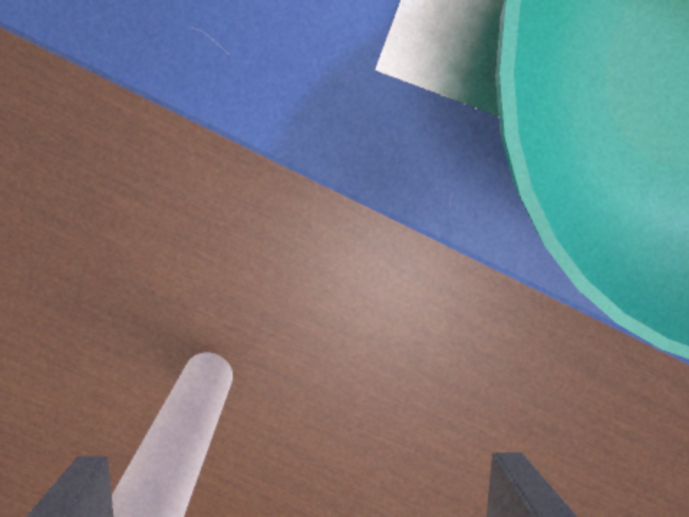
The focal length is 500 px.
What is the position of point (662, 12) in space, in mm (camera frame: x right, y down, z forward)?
(93, -73, 154)

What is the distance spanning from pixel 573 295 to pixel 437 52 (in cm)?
9.6

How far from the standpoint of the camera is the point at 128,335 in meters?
0.884

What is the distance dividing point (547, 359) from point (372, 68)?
88.0cm

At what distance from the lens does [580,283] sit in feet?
0.408

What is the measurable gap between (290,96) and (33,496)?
1148 mm

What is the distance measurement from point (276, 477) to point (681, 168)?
37.82 inches

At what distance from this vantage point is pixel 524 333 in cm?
91.2

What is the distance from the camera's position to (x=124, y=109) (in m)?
0.782

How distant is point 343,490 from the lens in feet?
3.238

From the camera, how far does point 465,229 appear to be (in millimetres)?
174

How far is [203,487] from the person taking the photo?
38.39 inches

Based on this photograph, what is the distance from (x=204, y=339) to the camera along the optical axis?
892 mm

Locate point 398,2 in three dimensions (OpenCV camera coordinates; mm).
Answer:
(16, -79, 154)

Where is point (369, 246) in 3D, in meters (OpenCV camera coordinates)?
(0.042, -0.021, 0.858)

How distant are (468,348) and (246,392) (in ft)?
1.369

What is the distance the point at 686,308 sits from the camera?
0.147 metres
